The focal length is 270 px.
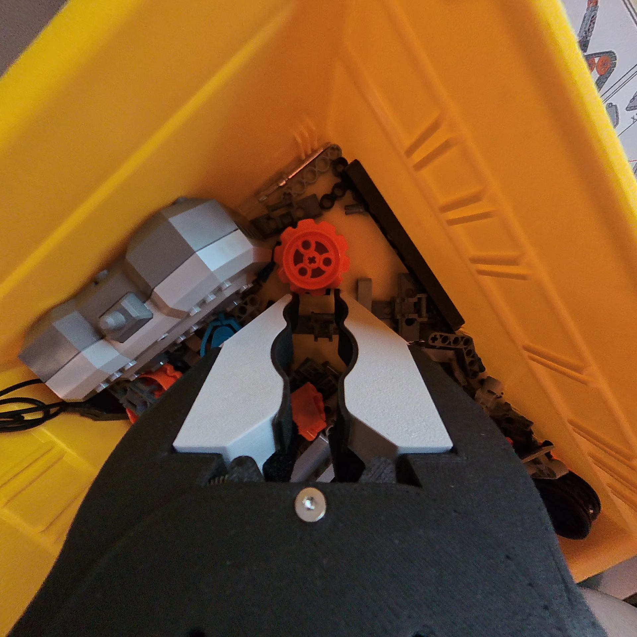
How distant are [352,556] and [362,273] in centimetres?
12.9

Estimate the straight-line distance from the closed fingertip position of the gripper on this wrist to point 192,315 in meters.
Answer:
0.070

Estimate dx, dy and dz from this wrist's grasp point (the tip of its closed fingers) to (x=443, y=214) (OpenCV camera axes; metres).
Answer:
(0.047, -0.025, -0.053)

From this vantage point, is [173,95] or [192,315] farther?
[192,315]

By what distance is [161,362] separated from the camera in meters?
0.129

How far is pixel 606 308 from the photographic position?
7.0 cm

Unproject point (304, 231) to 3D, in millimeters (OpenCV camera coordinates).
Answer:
(-6, -40, 122)

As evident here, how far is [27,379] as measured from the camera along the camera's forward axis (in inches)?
5.04

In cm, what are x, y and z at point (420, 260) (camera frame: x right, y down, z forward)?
(5.3, -3.0, 13.8)

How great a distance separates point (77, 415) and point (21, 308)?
71 mm

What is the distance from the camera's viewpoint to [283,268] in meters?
0.128

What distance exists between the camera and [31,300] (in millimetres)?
91

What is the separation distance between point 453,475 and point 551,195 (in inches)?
2.66

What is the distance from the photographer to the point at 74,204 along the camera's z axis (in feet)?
0.231

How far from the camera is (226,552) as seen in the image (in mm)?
44

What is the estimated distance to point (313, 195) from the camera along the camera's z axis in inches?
5.48

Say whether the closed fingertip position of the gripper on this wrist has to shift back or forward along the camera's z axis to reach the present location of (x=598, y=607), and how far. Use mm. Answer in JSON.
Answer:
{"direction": "forward", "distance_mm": 55}

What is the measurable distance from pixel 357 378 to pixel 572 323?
0.228ft

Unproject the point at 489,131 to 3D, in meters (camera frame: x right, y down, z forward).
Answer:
(0.041, -0.045, 0.064)

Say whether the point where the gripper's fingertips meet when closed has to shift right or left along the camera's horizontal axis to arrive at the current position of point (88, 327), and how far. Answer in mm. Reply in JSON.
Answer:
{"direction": "left", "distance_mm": 84}

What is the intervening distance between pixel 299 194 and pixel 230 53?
0.080 m

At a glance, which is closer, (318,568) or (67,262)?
(318,568)

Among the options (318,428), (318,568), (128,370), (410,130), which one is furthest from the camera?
(318,428)

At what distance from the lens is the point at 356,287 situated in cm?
15.5

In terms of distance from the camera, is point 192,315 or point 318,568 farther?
point 192,315

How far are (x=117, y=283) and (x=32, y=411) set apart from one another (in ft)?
0.255

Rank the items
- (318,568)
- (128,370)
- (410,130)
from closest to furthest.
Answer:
1. (318,568)
2. (410,130)
3. (128,370)
